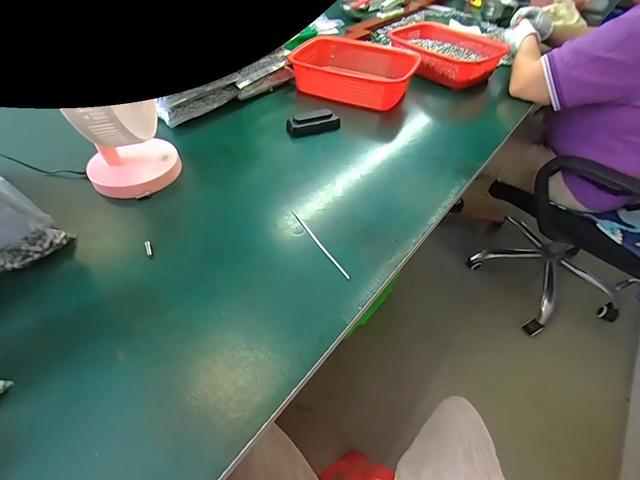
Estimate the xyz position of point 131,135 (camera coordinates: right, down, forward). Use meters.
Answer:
(-0.248, -0.137, 0.402)

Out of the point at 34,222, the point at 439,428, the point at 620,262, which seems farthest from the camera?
the point at 620,262

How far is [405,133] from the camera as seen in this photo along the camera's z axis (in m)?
0.974

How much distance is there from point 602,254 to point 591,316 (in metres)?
0.473

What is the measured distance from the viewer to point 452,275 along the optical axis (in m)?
1.318

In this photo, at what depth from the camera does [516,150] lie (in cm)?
94.7

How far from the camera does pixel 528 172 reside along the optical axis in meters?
0.962

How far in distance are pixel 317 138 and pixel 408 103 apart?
17.07 inches

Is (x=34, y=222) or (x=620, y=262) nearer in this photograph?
(x=34, y=222)

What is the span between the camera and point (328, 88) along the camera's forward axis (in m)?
0.691

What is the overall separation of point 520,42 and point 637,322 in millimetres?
1066

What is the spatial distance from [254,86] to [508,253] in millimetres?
1156

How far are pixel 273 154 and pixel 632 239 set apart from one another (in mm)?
1004

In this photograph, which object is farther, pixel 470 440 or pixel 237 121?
pixel 237 121

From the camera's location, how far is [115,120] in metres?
0.373

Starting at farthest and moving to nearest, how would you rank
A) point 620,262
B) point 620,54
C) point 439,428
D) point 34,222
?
1. point 620,262
2. point 620,54
3. point 439,428
4. point 34,222

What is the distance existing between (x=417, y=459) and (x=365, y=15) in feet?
4.223

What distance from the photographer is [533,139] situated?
970mm

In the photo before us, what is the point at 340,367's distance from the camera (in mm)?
1058

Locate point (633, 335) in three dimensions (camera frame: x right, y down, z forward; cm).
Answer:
(112.2, 34.3, 109.4)

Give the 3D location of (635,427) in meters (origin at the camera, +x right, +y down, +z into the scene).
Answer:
(1.195, 0.709, 1.157)

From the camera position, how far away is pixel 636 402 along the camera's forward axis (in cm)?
115.6

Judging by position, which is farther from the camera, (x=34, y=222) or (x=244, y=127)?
(x=244, y=127)
